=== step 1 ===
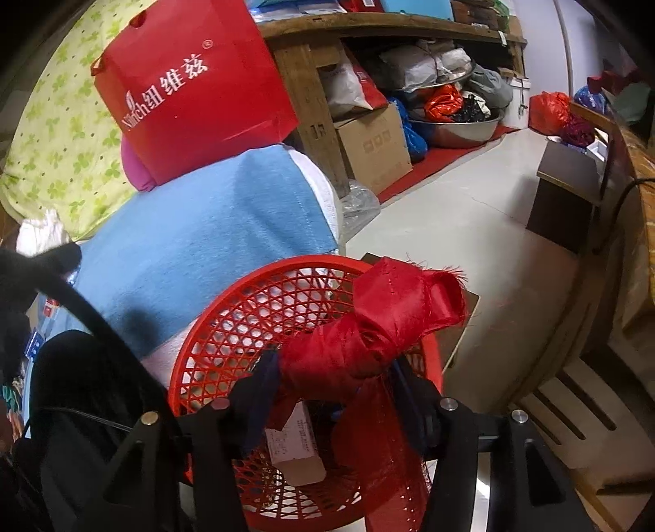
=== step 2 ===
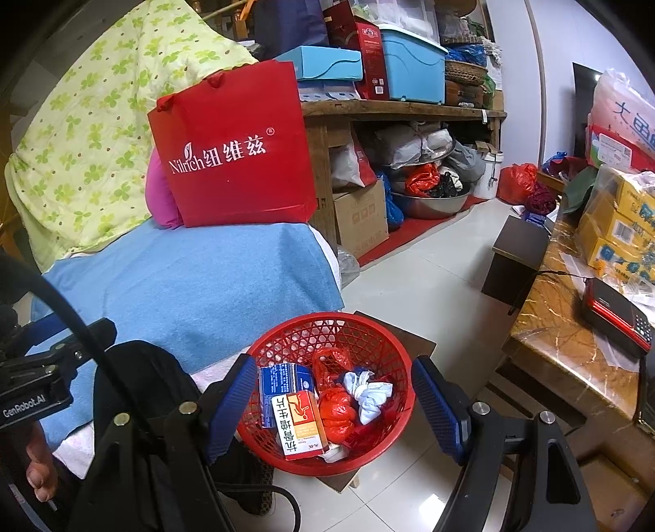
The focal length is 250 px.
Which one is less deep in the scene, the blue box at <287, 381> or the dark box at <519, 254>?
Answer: the blue box
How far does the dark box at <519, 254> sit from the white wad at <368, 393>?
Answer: 73.3 cm
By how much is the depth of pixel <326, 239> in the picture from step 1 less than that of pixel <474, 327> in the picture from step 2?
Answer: 43.6 cm
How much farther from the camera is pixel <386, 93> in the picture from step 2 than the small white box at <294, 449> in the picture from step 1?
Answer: 48.4 cm
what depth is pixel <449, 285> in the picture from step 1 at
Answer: 11.1 cm
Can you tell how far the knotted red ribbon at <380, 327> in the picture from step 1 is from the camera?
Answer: 10.3 cm
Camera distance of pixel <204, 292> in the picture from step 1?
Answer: 24.8 cm
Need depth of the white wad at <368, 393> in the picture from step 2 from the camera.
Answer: 29.6 cm
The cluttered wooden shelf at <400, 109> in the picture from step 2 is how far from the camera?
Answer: 71.5 cm
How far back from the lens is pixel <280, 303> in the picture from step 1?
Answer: 28.0 cm
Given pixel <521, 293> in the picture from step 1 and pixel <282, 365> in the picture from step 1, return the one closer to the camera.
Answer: pixel <282, 365> in the picture from step 1
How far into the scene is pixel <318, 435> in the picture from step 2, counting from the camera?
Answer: 25.2 cm
